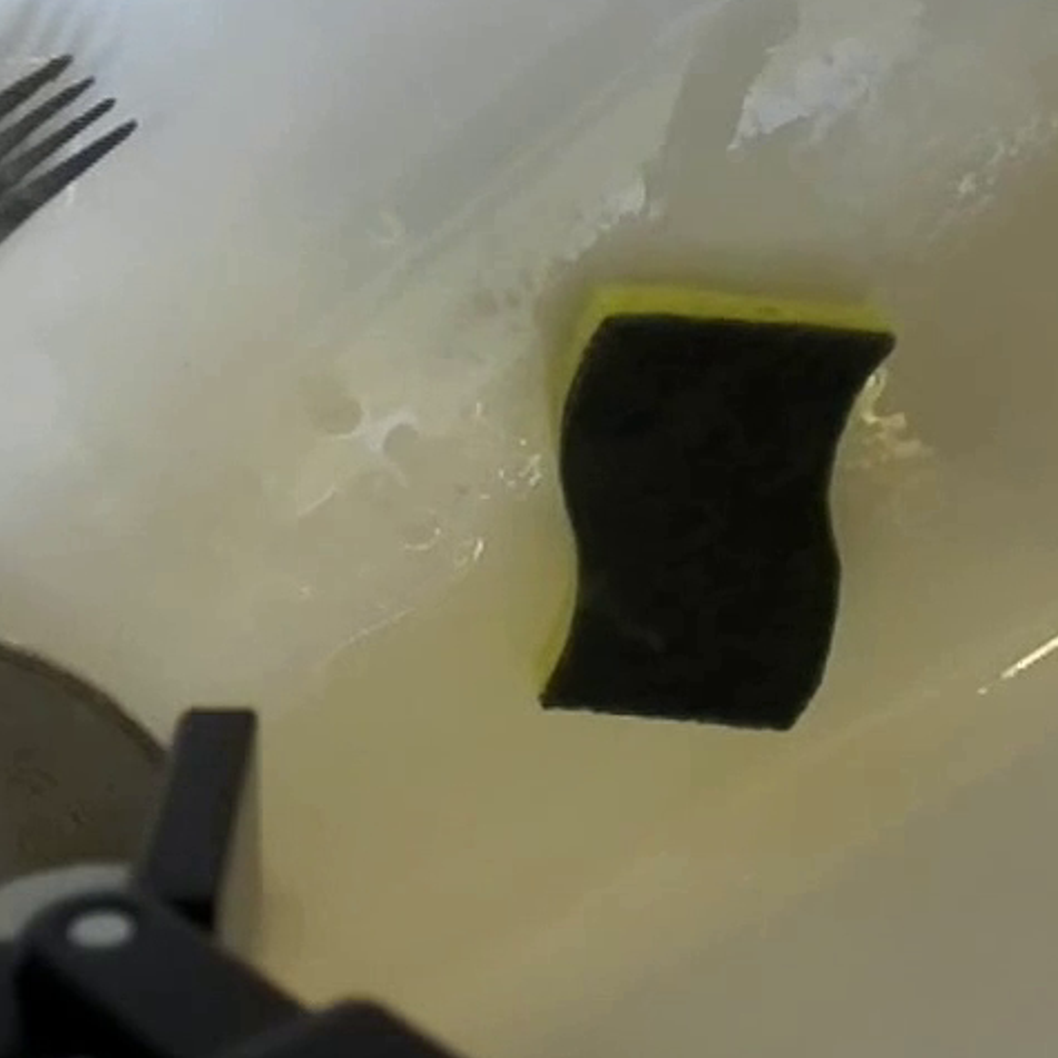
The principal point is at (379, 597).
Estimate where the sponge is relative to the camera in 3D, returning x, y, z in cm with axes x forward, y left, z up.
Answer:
[38.4, -7.9, 5.2]
